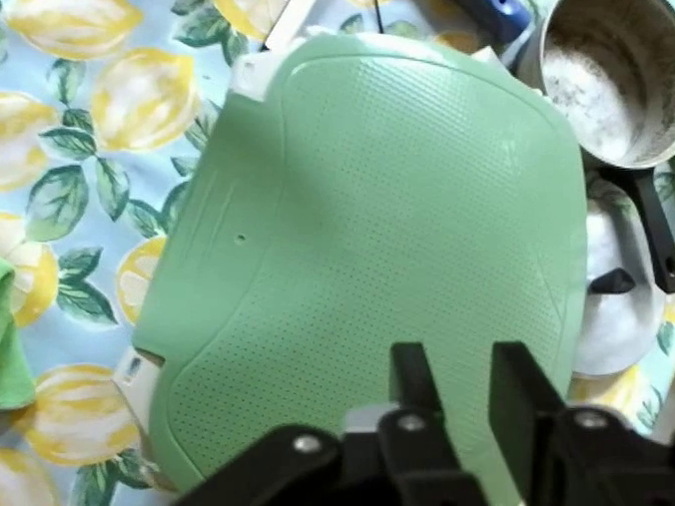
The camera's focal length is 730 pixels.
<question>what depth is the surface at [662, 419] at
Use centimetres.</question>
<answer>147.2 centimetres</answer>
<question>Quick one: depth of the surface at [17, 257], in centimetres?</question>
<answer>48.5 centimetres</answer>
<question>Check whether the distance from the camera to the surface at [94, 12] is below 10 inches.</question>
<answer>Nope</answer>
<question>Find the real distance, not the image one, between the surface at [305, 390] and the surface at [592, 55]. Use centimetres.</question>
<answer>48.6 centimetres</answer>
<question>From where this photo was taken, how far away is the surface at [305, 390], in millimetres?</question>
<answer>291 millimetres</answer>
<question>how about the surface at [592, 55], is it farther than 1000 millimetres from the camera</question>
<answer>Nope</answer>
